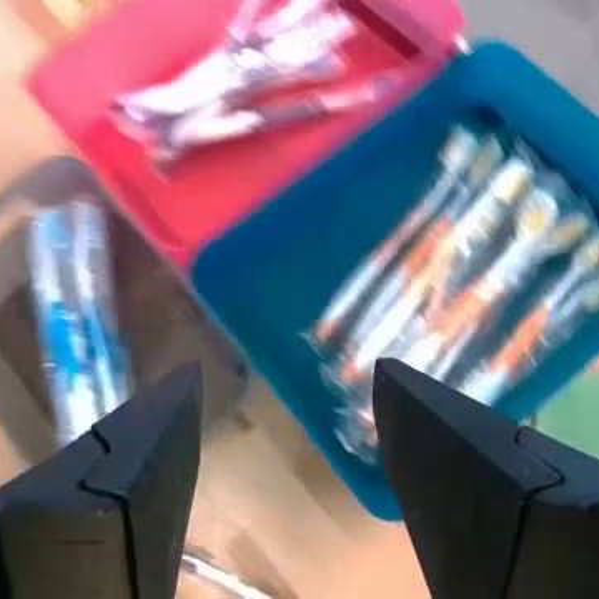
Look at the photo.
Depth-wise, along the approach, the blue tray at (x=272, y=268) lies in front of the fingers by 0.266 meters.
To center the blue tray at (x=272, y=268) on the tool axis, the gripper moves 0.004 meters right and 0.061 meters down.
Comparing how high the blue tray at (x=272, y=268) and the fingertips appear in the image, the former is higher.
